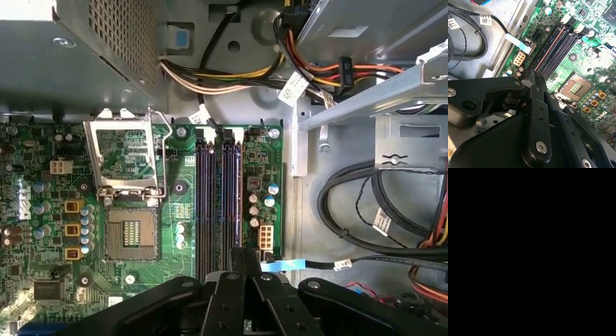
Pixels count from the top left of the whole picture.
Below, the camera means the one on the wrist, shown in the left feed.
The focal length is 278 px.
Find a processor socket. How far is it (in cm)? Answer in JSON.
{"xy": [129, 234], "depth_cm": 21.8}
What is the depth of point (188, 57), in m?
0.222
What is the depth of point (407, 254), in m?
0.203
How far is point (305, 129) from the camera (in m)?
0.207
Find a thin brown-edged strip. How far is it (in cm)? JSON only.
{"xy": [238, 197], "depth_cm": 20.6}
